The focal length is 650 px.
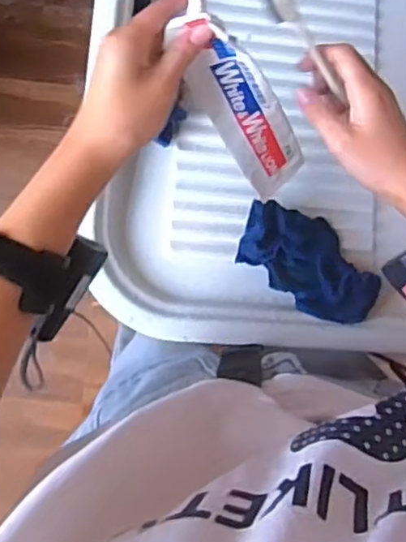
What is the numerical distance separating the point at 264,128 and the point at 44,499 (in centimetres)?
32.2

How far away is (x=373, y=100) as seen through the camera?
16.71 inches

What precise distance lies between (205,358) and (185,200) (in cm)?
14.9

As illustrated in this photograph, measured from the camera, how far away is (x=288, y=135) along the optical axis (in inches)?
20.20

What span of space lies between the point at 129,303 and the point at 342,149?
0.809ft

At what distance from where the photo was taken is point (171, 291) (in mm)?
610

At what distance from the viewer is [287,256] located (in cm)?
60.6

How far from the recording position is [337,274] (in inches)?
23.02

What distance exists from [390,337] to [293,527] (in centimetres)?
40.2

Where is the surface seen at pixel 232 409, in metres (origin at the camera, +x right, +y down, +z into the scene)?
(0.017, 0.069, 0.355)

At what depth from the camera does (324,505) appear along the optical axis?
0.840 feet

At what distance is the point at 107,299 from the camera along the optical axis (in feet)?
1.911

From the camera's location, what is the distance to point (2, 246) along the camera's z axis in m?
0.370

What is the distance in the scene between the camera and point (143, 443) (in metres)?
0.309

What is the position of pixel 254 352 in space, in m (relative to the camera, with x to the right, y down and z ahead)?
(0.042, 0.061, 0.532)

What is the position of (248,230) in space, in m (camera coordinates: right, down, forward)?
(0.044, -0.041, 0.607)
